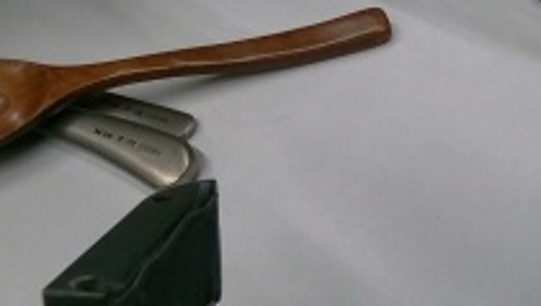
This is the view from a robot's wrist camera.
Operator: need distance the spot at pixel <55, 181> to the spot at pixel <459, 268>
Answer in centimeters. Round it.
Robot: 13
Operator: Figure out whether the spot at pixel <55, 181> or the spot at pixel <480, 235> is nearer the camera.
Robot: spot at pixel <480, 235>
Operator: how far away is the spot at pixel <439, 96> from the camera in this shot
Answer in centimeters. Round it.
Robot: 18
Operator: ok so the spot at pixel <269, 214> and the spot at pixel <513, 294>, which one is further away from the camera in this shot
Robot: spot at pixel <269, 214>
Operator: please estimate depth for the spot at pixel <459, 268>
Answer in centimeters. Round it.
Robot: 14
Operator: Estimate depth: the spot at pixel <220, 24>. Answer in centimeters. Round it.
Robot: 23
